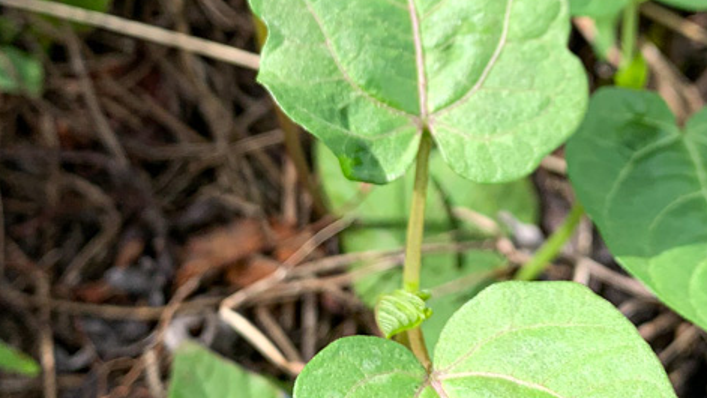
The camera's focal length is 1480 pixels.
Input: How far back from the lens is point (44, 284)? Reply in plain English.
Output: Around 36.7 cm.
Input: How far back from the lens is point (11, 253)? Reply in plain English.
Output: Around 37.1 cm.
Input: How far back from the lens is point (122, 214)? Reply in plain English.
Output: Around 38.3 cm.
Input: How far back from the lens is point (401, 137)? Reply in plain English.
Output: Around 27.2 cm.
